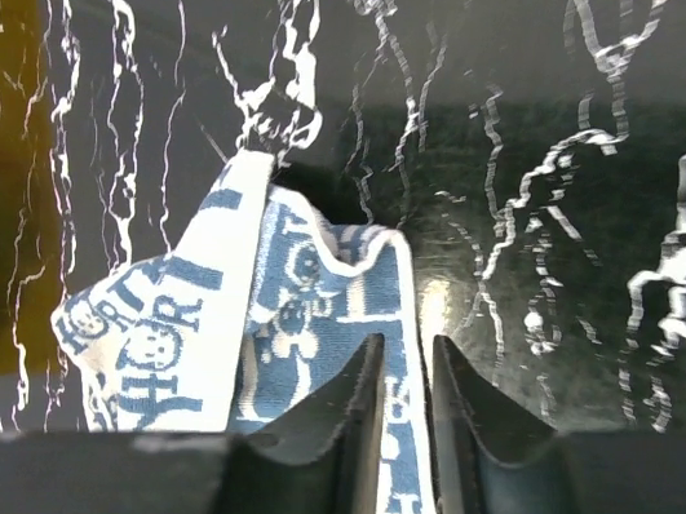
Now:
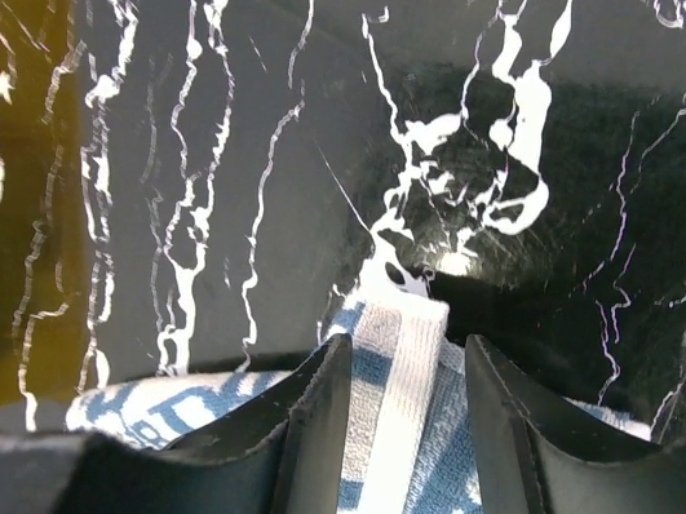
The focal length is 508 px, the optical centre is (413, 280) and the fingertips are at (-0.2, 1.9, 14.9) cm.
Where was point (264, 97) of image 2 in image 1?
[161, 94]
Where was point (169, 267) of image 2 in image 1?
[113, 220]
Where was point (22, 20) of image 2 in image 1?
[6, 70]
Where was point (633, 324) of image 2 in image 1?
[374, 186]
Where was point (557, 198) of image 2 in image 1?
[325, 121]
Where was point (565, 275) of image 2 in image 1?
[336, 165]
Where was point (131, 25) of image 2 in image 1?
[77, 62]
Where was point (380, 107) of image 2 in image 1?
[227, 87]
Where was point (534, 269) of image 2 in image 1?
[320, 165]
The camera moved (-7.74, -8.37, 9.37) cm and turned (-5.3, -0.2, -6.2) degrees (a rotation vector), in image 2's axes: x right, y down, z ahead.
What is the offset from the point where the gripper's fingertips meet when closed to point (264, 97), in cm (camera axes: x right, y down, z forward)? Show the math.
In image 1: (161, 94)
Lens distortion: small
Without the rotation = (161, 94) rotated by (5.3, 0.2, 6.2) degrees = (178, 11)
Parallax in x = 178 - 264 = -86 px
Pixels from centre = 178 - 413 = -235 px
Depth = (focal length * move right - pixels from centre * move ahead) / parallax = (508 * (-7.74) - (-235) * 9.37) / (-86) = (-3931.92 - (-2201.95)) / (-86) = -1729.97 / (-86) = 20.1 cm
Right of the camera = (x - centre x) * depth / focal length = (264 - 413) * 20.1 / 508 = -5.9 cm
Down from the camera = (y - centre y) * depth / focal length = (97 - 280) * 20.1 / 508 = -7.2 cm
From the fingertips = (right, down, depth) - fingertips = (-5.9, -7.2, 20.1) - (-0.2, 1.9, 14.9) = (-5.7, -9.1, 5.2) cm
Between the fingers? no
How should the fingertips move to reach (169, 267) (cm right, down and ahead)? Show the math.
In image 1: (113, 220)
Lens distortion: small
Without the rotation = (113, 220) rotated by (5.3, 0.2, 6.2) degrees = (121, 139)
Parallax in y = 139 - 267 = -128 px
Pixels from centre = 139 - 280 = -141 px
Depth = (focal length * move down - pixels from centre * move ahead) / parallax = (508 * (-8.37) - (-141) * 9.37) / (-128) = (-4251.96 - (-1321.17)) / (-128) = -2930.79 / (-128) = 22.9 cm
Right of the camera = (x - centre x) * depth / focal length = (169 - 413) * 22.9 / 508 = -11.0 cm
Down from the camera = (y - centre y) * depth / focal length = (267 - 280) * 22.9 / 508 = -0.6 cm
From the fingertips = (right, down, depth) - fingertips = (-11.0, -0.6, 22.9) - (-0.2, 1.9, 14.9) = (-10.8, -2.5, 8.0) cm
Between the fingers? no
